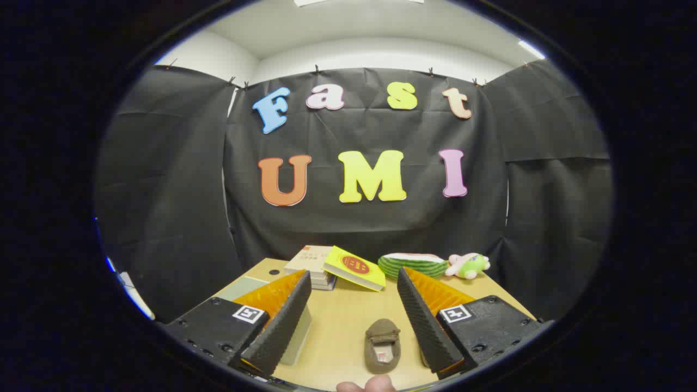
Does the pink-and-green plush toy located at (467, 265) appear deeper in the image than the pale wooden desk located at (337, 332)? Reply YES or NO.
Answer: YES
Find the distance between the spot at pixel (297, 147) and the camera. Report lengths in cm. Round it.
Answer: 95 cm
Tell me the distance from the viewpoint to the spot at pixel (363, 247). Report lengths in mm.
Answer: 948 mm
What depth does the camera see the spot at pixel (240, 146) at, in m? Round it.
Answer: 0.95 m
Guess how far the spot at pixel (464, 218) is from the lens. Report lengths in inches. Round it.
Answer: 36 in
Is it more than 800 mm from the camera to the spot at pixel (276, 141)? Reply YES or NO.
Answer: YES
